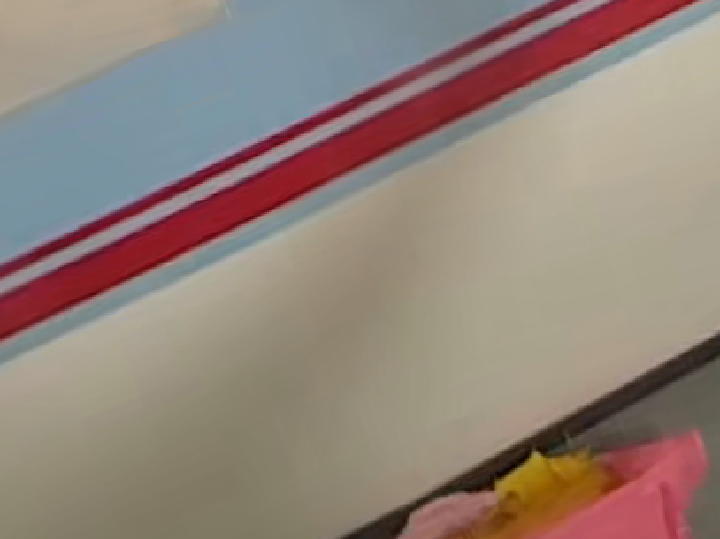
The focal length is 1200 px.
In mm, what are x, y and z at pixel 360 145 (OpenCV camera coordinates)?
(0, -81, 795)

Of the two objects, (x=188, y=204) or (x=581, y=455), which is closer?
(x=188, y=204)

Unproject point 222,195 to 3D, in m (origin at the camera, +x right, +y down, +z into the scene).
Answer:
(-0.087, -0.047, 0.769)

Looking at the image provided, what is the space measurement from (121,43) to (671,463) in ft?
3.327

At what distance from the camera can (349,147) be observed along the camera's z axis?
791mm

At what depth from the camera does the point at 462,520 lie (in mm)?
1489

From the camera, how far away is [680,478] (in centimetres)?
138.2

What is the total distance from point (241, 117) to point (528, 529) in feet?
3.079

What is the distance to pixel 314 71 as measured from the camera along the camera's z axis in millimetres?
718

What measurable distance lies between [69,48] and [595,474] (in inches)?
44.29

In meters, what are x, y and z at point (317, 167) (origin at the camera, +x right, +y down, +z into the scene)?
(-0.027, -0.067, 0.792)

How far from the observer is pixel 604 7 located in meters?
0.800

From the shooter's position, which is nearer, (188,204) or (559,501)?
(188,204)

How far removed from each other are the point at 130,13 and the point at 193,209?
23.8cm

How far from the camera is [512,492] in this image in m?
1.507

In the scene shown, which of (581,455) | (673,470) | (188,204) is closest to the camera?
(188,204)

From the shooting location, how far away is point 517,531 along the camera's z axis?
59.24 inches

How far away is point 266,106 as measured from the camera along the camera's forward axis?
0.721m

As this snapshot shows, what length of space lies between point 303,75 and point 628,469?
0.936 meters

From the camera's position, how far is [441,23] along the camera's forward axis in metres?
0.754

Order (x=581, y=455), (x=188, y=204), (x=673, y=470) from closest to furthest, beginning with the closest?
(x=188, y=204), (x=673, y=470), (x=581, y=455)

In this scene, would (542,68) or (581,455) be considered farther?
(581,455)
